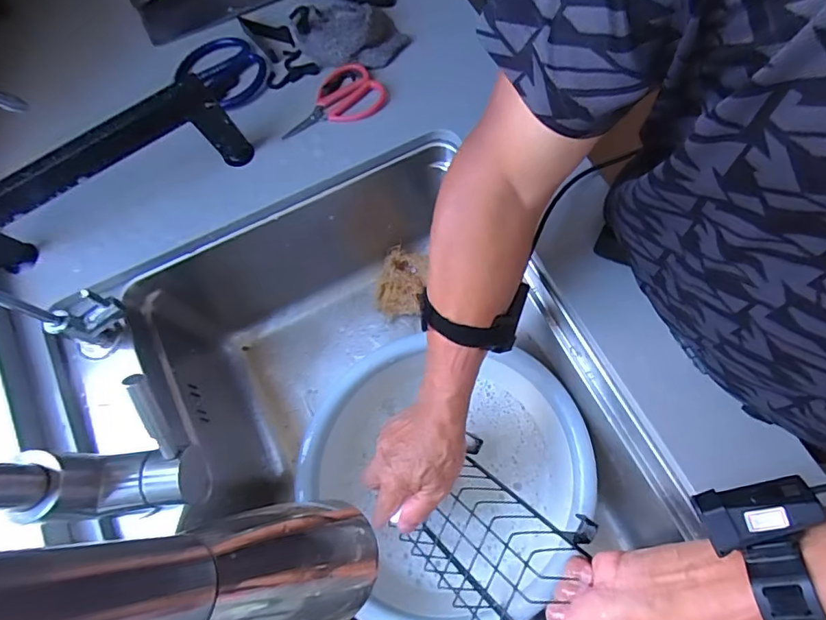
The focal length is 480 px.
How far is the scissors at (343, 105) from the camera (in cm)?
55.2
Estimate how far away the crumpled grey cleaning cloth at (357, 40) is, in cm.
57.0
